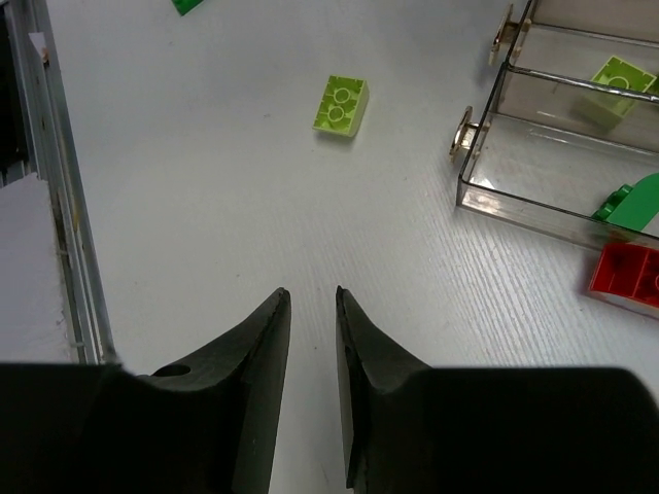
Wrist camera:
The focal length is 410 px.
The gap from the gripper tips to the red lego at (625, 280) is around twenty centimetres.
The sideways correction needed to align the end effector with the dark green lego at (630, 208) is nineteen centimetres to the right.
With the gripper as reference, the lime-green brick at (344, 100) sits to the right.
